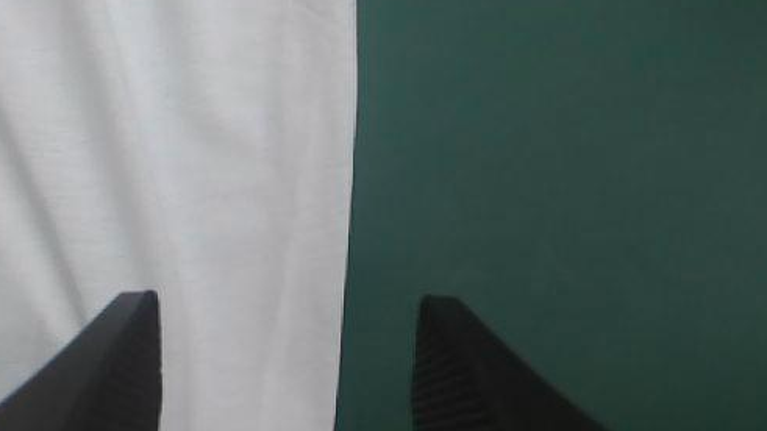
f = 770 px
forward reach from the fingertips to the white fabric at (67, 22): 200 mm.
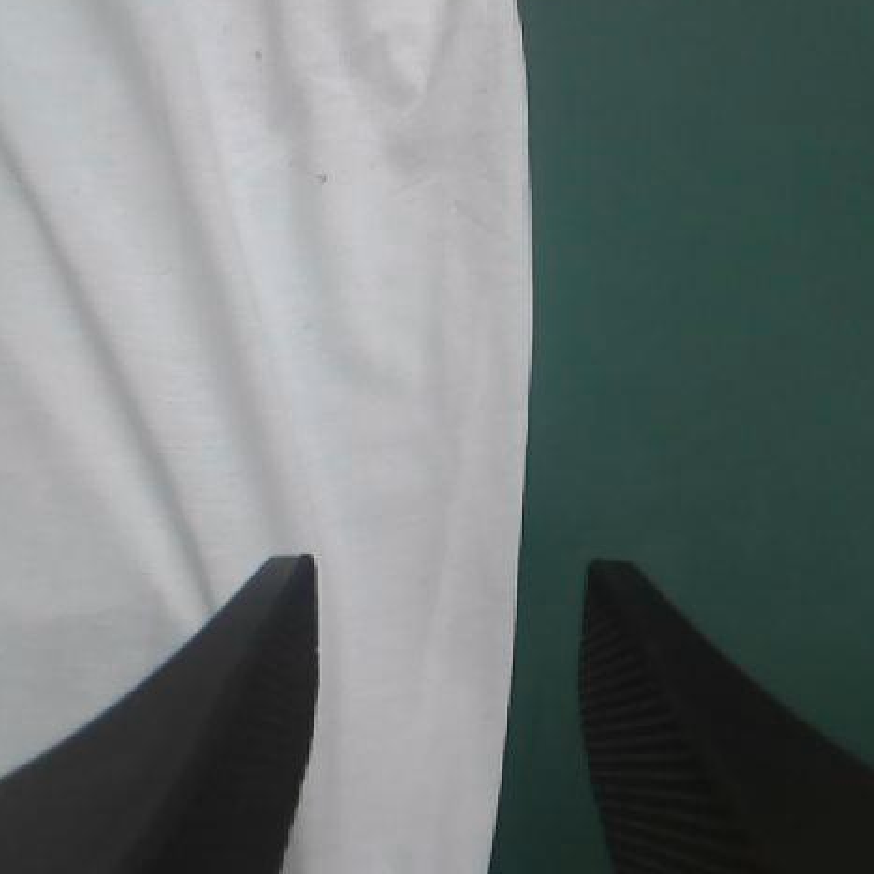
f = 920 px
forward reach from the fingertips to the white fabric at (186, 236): 203 mm.
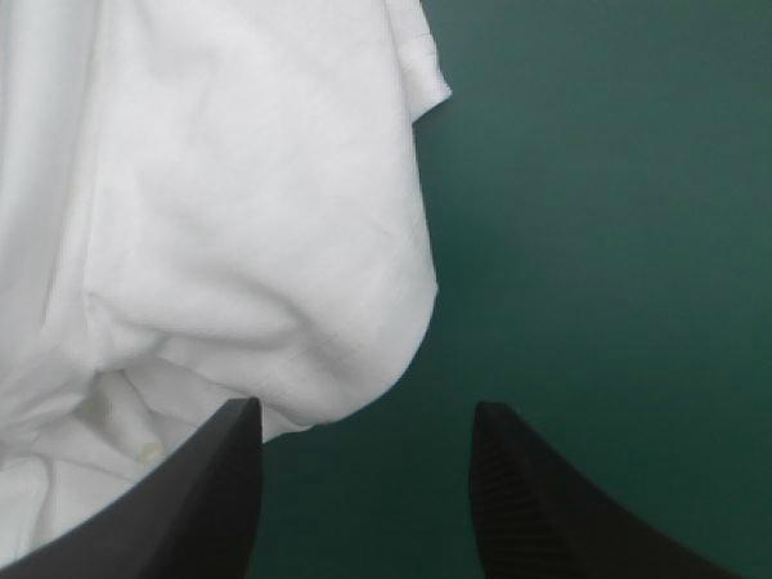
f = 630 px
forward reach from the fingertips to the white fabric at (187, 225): 70 mm.
